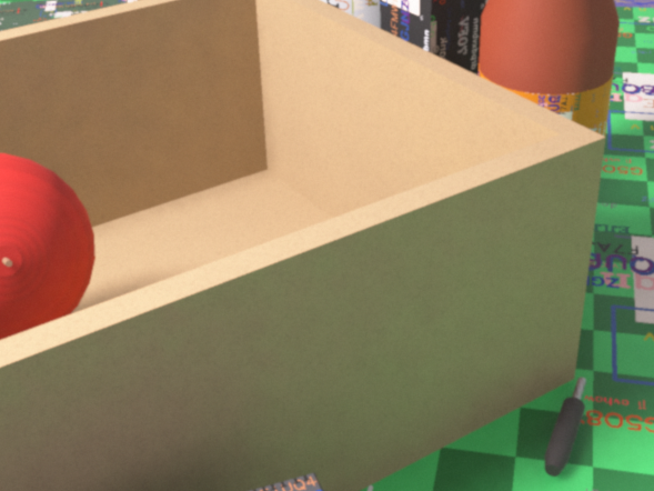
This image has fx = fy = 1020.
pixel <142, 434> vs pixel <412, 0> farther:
pixel <412, 0>
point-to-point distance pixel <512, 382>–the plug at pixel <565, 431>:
1.2 inches
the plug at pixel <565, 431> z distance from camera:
16.3 inches
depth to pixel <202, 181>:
23.7 inches
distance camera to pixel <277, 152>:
23.9 inches
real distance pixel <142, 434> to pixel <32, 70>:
10.1 inches
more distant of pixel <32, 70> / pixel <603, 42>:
pixel <32, 70>
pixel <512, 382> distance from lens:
16.9 inches
